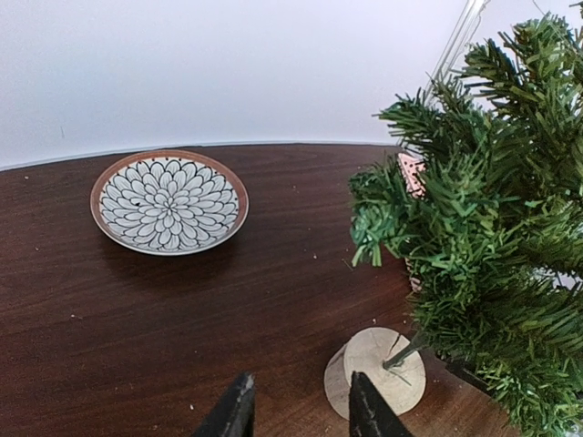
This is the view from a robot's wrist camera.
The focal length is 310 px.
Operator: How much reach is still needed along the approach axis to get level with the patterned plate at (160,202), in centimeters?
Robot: Approx. 29.9 centimeters
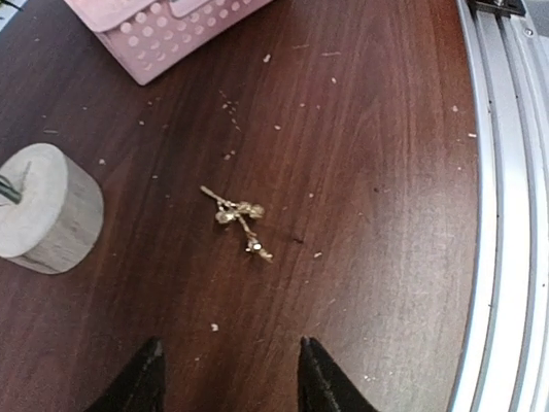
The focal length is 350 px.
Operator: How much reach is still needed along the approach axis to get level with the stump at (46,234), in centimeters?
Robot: Approx. 10.8 centimeters
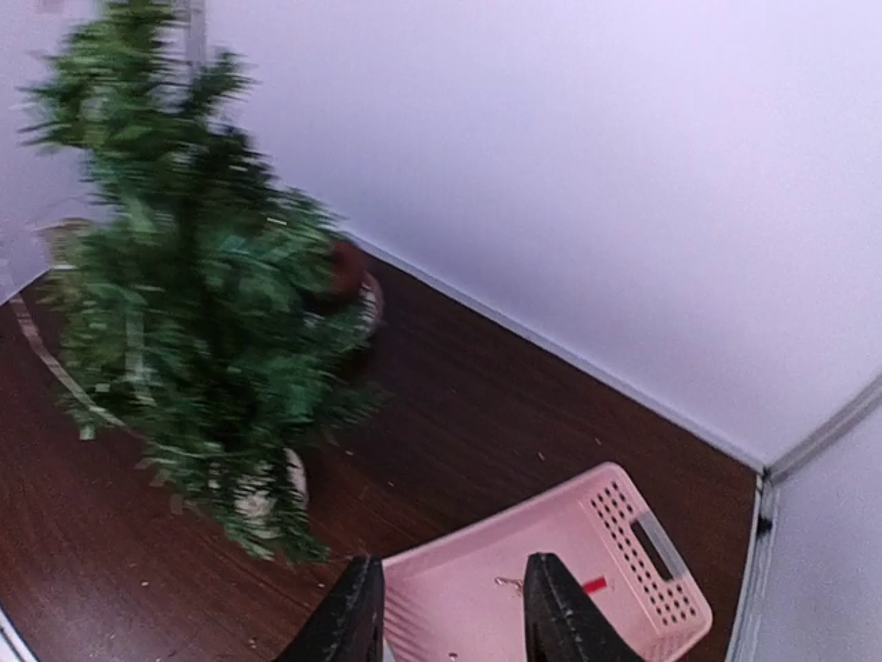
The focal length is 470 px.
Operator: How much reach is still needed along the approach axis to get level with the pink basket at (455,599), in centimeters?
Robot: Approx. 20.4 centimeters
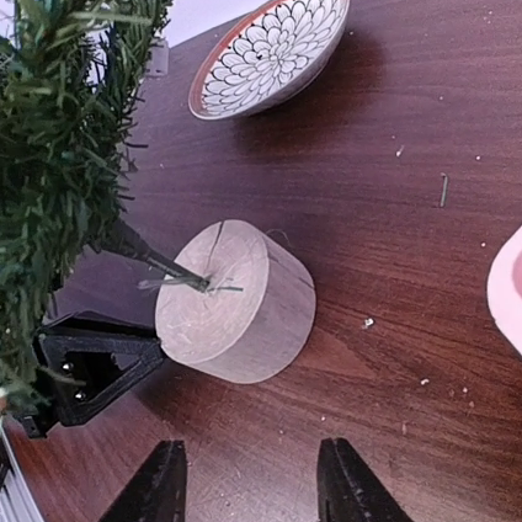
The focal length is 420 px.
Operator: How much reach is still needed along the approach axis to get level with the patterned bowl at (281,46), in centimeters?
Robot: Approx. 41.1 centimeters
